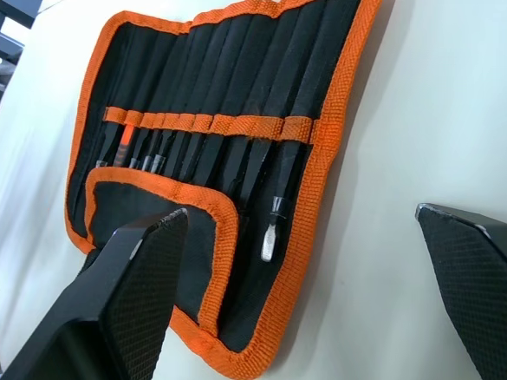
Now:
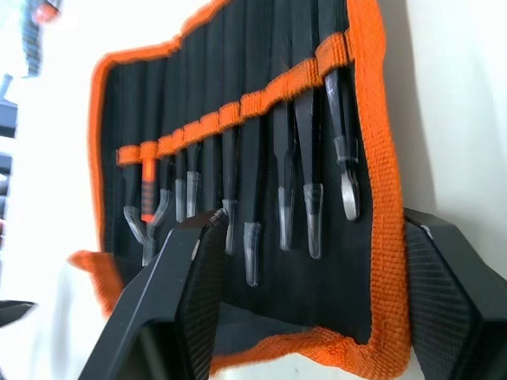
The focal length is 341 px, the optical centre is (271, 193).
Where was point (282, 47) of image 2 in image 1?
moved
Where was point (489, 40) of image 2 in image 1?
out of view
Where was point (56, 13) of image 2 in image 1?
out of view
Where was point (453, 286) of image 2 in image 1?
on the gripper
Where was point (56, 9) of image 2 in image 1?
out of view
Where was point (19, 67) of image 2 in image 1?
out of view
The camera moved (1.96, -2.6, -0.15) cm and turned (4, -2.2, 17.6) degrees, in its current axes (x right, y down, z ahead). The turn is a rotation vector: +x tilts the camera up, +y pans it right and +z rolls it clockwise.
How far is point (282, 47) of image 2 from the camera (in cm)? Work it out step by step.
In image 1: it moved, so can't triangulate
Depth by eye ~ 11.8 cm
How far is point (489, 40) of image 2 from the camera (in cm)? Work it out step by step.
In image 1: out of view, so can't triangulate
Depth by eye ~ 9.2 cm
